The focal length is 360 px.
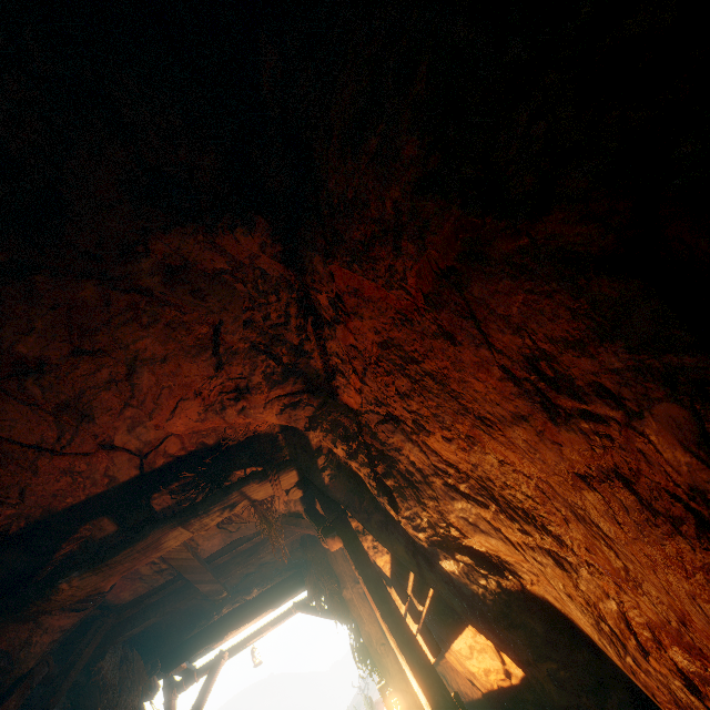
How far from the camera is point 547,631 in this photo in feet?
8.30

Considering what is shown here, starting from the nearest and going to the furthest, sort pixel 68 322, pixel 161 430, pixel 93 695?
1. pixel 68 322
2. pixel 161 430
3. pixel 93 695

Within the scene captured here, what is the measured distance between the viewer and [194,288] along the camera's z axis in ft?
11.4

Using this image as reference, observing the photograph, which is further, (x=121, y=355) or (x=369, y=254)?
(x=121, y=355)

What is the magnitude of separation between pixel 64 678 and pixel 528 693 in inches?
235

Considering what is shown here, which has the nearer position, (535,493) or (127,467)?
(535,493)

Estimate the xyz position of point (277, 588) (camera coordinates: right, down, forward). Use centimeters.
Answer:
(-174, 527, 802)

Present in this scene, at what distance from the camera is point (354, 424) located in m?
3.58

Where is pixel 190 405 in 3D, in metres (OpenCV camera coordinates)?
(-1.85, 0.57, 3.99)

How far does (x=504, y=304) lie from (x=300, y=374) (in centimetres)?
307

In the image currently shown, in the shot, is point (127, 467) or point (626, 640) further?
point (127, 467)

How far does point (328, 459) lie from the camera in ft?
14.7

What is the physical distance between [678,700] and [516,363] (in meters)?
1.68

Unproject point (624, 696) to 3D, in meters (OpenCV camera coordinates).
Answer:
(1.68, 2.13, 2.22)

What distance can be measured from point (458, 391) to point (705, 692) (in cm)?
139

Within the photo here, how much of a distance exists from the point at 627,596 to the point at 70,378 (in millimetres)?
4301

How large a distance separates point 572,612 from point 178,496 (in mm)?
4825

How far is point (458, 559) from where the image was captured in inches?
114

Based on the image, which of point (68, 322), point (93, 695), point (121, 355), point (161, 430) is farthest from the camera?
point (93, 695)

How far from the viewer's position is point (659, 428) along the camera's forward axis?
0.77m

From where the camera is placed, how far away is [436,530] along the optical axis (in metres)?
2.98

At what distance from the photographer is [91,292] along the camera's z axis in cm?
307

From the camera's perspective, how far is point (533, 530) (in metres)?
1.99
